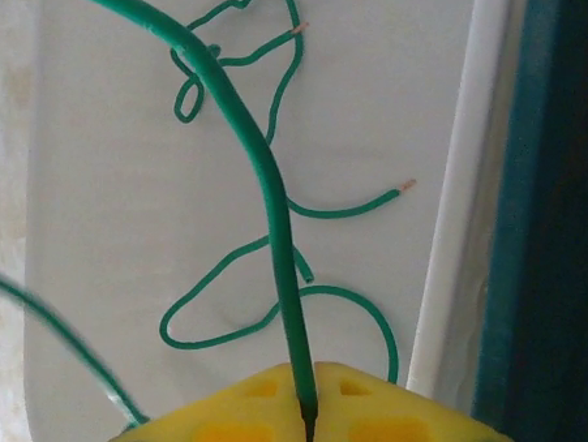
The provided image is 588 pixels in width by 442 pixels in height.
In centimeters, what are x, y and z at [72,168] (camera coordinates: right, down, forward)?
(-8.5, -2.0, 19.7)

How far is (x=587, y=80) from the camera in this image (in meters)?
0.097

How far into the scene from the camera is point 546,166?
0.296 ft

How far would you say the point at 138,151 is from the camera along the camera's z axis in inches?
8.46

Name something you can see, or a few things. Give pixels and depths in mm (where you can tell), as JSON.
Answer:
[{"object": "loose green cable", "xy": [274, 204]}, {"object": "teal bin", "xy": [573, 141], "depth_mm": 99}]

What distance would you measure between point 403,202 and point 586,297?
0.060 metres

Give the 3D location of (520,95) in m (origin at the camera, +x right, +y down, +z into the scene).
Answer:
(0.038, -0.021, 0.084)

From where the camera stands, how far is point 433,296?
0.098m

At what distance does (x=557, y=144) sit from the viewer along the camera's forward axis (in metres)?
0.092

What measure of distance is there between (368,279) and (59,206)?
0.392ft

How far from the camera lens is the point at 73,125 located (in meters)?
0.193

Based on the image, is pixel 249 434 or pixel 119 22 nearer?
pixel 249 434

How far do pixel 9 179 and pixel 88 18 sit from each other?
20.4 cm

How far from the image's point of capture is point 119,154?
0.686 feet

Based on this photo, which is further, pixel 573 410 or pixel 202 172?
pixel 202 172

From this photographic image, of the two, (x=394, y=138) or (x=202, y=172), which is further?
(x=202, y=172)

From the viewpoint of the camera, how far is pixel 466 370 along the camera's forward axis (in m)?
0.099

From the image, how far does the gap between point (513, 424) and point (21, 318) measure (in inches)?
13.54
